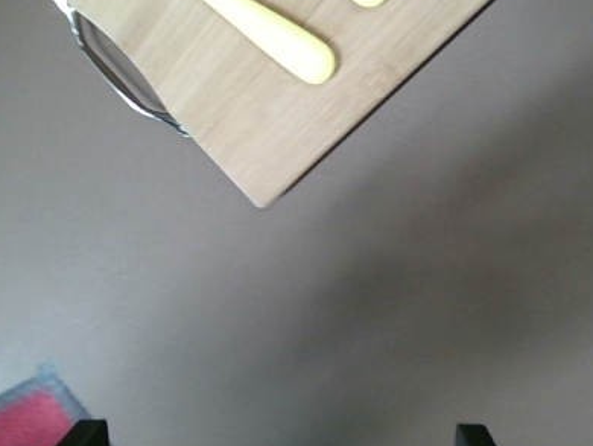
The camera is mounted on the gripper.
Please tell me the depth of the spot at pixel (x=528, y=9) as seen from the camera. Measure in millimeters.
263 millimeters, roughly.
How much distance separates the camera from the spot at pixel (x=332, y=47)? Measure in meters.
Maybe 0.293 meters.
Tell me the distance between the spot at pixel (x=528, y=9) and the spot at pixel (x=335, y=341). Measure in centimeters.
Approximately 22.4 centimeters.
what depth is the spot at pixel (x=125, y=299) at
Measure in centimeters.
Looks like 43.6 centimeters.
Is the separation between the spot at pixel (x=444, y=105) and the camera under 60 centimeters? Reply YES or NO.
YES
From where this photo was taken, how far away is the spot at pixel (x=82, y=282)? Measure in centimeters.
It's about 44.6 centimeters away.
